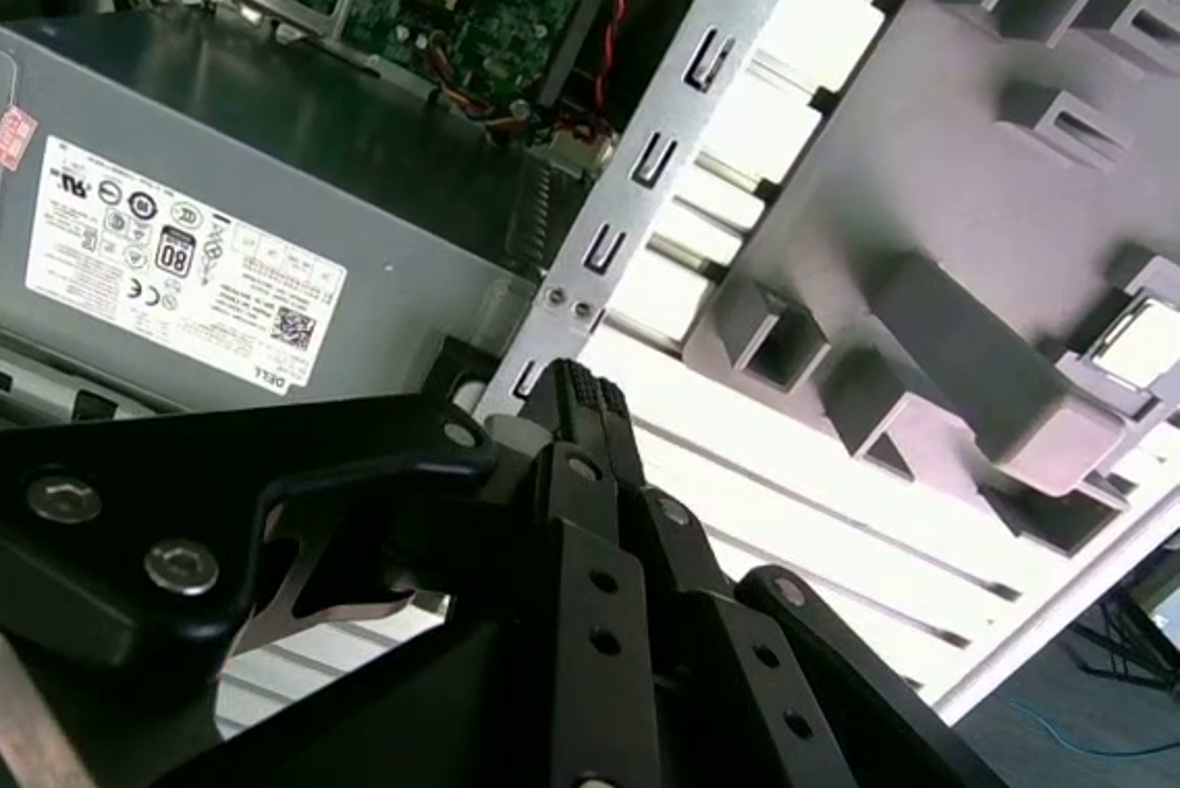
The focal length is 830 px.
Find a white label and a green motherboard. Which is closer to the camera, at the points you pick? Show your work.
White label: at (129, 250), depth ≈ 21.0 cm
Green motherboard: at (499, 21), depth ≈ 30.4 cm
Depths: 21.0 < 30.4
Closer: white label
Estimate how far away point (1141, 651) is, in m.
1.214
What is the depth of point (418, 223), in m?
0.205
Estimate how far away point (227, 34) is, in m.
0.272
